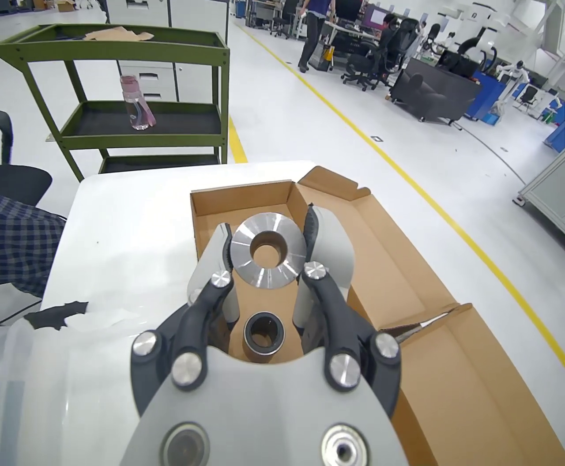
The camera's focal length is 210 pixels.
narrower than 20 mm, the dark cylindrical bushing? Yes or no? no
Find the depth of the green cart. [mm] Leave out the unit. 837
